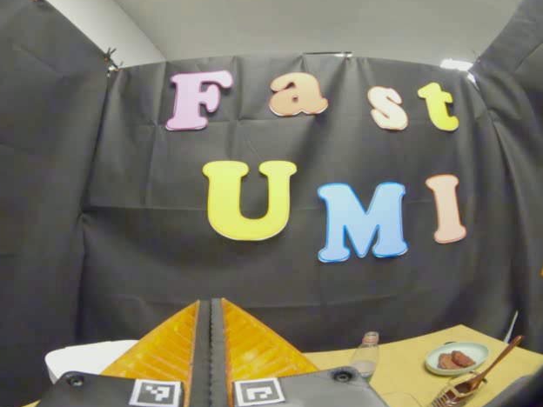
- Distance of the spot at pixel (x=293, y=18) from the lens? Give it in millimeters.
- approx. 2160 millimeters
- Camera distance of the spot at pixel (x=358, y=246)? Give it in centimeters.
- approx. 96.6 centimeters
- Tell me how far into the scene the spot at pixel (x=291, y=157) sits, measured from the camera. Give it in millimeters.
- approx. 1059 millimeters
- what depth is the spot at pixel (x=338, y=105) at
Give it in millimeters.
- approx. 1081 millimeters
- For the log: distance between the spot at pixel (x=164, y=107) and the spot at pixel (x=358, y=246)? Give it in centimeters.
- approx. 107.4 centimeters
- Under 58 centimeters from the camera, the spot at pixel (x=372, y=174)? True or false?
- false
